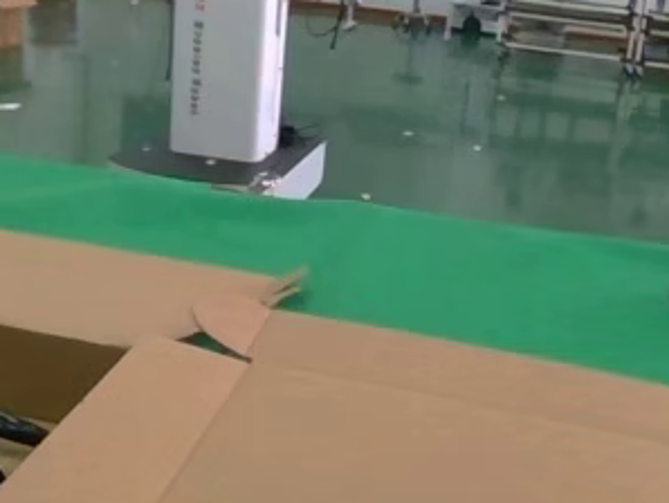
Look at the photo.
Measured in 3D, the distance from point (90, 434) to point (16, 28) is 552.7 centimeters.
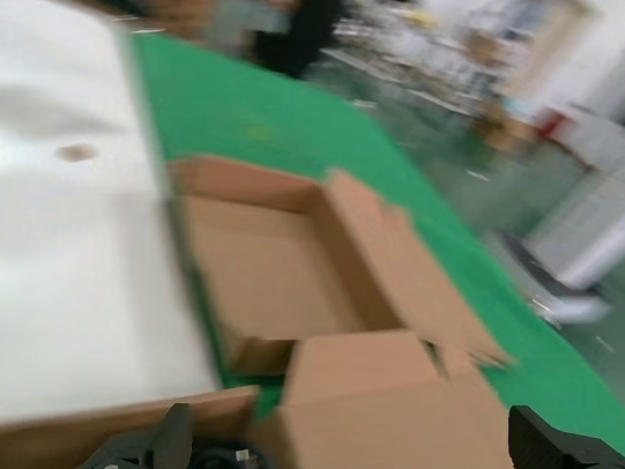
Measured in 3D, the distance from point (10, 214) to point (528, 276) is 222.3 centimeters.
